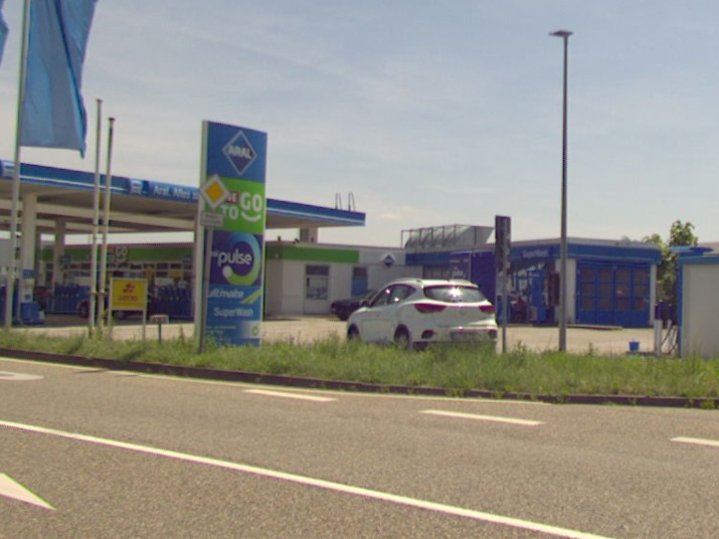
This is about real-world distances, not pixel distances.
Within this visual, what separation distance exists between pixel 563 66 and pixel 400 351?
6464 millimetres

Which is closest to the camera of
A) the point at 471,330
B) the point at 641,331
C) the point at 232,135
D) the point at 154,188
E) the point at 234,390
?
the point at 234,390

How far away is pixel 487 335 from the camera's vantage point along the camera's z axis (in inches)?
594

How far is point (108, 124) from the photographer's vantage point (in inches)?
778

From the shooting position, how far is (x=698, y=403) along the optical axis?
462 inches

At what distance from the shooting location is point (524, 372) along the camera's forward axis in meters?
13.6

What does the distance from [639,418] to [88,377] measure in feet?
27.6

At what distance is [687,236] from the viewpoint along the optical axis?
157ft

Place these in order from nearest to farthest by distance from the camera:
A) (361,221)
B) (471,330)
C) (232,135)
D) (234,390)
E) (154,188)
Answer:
(234,390)
(232,135)
(471,330)
(154,188)
(361,221)

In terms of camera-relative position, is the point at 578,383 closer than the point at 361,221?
Yes

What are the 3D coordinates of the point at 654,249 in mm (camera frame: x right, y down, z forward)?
(13824, -900, 45897)

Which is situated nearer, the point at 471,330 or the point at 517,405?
the point at 517,405

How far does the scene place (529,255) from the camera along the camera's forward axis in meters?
46.1

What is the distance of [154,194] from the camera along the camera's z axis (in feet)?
134

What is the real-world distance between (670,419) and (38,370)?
34.6 feet

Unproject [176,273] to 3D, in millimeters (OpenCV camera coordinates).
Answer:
(-10288, 165, 58781)

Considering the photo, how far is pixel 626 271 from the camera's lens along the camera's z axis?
148ft

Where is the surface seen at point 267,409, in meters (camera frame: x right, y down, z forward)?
(-1.00, 1.53, 11.51)

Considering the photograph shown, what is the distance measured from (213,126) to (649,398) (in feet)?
27.9

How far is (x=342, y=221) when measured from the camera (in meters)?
50.3

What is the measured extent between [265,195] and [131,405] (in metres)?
6.50

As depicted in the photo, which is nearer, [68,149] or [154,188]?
[68,149]

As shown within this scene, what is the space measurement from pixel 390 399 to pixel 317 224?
36.4 metres
